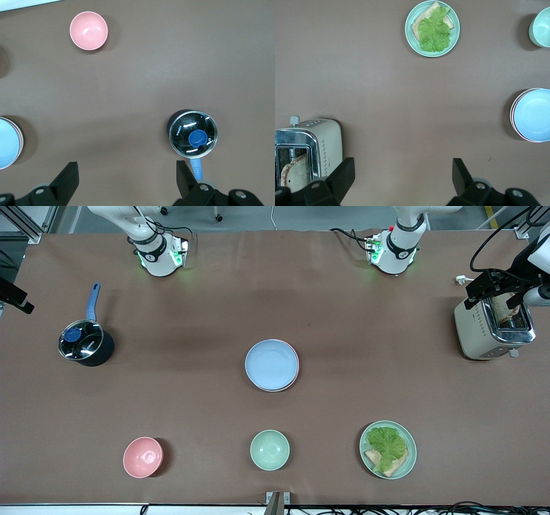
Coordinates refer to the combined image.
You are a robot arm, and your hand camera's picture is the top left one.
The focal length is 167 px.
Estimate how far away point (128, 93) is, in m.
0.66
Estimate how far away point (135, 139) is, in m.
0.67
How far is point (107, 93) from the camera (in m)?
0.66
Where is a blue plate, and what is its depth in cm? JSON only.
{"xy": [6, 144], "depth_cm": 65.1}
